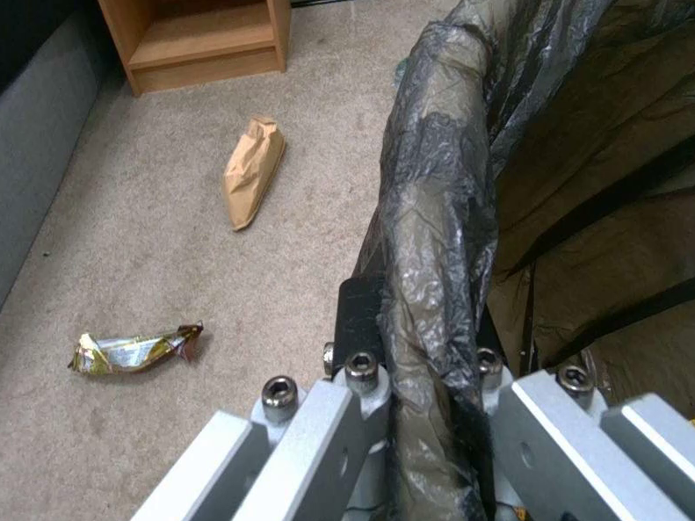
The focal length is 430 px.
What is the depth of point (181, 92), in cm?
104.6
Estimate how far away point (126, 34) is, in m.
1.015
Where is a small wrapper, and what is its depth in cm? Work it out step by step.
Location: (97, 357)
Endpoints: (74, 355), (194, 344)
Size in pixels = sqrt((194 - 74)^2 + (355 - 344)^2) = 121 px
Actual size ≈ 16.1 cm
Depth = focal length * actual size / size in pixels = 430 * 16.1 / 121 = 57.2 cm
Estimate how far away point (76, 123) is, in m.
0.954
